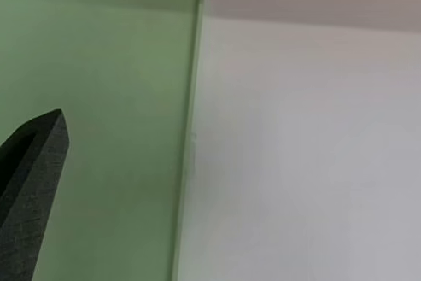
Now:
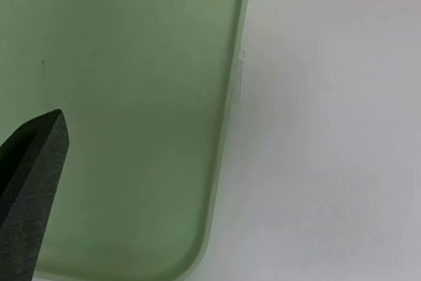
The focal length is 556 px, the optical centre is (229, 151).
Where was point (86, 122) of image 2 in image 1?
[59, 205]
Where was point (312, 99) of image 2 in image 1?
[258, 170]
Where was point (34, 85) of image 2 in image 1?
hidden
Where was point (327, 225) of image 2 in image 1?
out of view
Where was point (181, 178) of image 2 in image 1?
[146, 249]
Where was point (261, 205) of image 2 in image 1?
[220, 267]
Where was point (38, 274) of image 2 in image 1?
out of view
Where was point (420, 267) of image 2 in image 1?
out of view
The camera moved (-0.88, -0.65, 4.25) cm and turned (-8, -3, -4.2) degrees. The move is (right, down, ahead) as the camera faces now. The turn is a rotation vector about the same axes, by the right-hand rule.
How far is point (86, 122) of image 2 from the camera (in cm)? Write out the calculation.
Match in image 1: (59, 205)
Lens distortion: small
With the camera's turn undone = (59, 205) rotated by (8, 3, 4.2) degrees = (90, 116)
Shift in y = 116 - 122 = -6 px, too small to triangulate
Estimated depth ~ 31.0 cm
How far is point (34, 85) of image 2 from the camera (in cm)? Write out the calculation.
Match in image 1: hidden, so can't triangulate
Estimated depth ~ 31.3 cm
